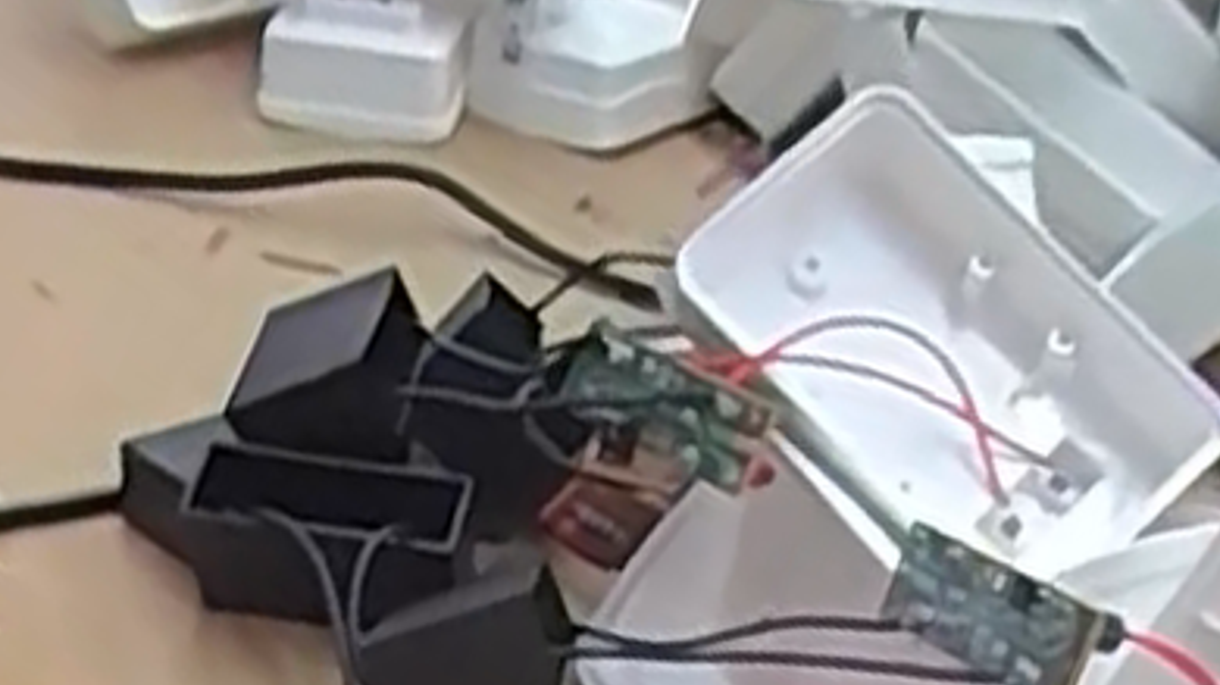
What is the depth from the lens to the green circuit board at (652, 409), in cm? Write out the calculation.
Edges: (569, 347), (762, 447)
Real span across the line of sight ≈ 3.7 cm
Span in pixels = √((762 − 569)² + (447 − 347)²) = 217 px
Focal length ≈ 2210 px
Depth = focal length × real span ÷ span in pixels = 2210 × 3.7 ÷ 217 = 37.7 cm
